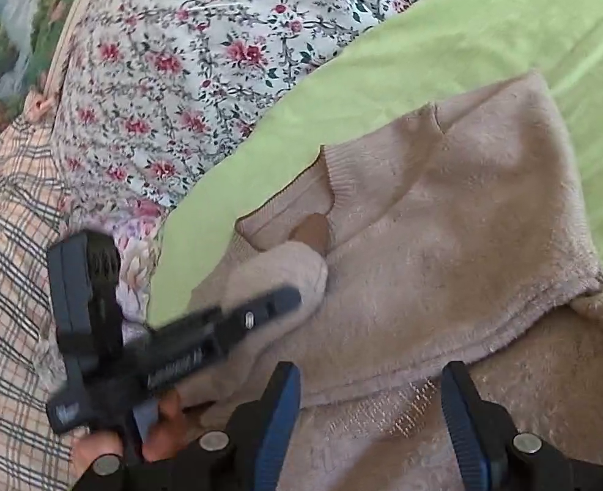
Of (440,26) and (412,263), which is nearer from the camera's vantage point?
(412,263)

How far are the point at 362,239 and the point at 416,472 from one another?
17.5 centimetres

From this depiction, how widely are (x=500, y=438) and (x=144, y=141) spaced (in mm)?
626

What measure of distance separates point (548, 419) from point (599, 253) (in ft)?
0.250

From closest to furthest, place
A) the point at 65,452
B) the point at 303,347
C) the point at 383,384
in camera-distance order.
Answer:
1. the point at 383,384
2. the point at 303,347
3. the point at 65,452

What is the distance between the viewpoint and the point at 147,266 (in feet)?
2.241

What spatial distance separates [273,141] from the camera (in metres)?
0.462

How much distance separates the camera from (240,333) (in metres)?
0.229

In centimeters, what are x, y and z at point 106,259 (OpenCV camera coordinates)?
(-11.7, 0.6, 20.4)

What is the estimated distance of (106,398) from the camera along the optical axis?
17.3 cm

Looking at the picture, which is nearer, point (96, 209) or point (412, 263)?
point (412, 263)

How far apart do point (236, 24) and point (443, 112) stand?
0.955 feet

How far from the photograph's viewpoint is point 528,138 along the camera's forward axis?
7.05 inches

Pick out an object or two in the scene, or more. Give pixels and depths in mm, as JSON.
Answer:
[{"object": "flowered quilt", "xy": [251, 12], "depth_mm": 386}]

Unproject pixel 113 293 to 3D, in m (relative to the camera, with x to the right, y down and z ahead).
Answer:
(-0.112, 0.025, 0.202)

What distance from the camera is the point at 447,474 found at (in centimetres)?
13.8

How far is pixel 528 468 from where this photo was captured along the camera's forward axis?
5.8cm

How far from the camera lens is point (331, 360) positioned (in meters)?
0.245
